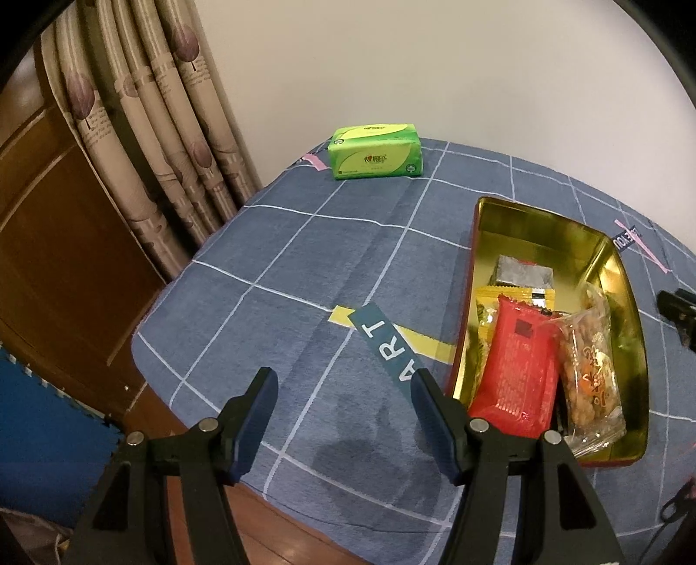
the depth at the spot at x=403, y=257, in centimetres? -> About 26.3cm
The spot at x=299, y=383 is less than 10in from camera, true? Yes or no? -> Yes
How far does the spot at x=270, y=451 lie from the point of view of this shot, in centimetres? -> About 17.0cm
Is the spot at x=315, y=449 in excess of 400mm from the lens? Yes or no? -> No
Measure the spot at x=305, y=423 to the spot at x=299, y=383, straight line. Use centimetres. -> About 3.3cm
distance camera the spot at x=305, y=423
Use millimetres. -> About 180mm
